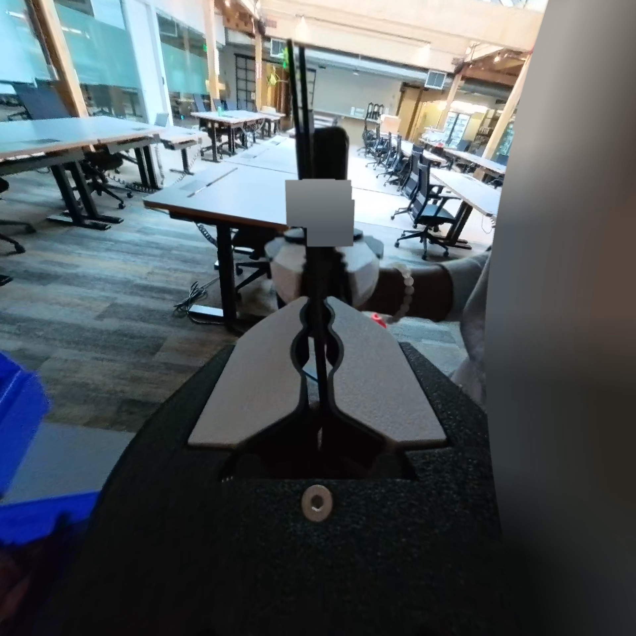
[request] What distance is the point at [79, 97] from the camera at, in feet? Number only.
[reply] 10.7
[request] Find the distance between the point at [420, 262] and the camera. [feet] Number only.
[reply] 10.3
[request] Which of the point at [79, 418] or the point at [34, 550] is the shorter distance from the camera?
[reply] point at [34, 550]
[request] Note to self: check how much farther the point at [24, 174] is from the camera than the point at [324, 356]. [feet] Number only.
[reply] 11.0
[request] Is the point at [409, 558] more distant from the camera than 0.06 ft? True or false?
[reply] true
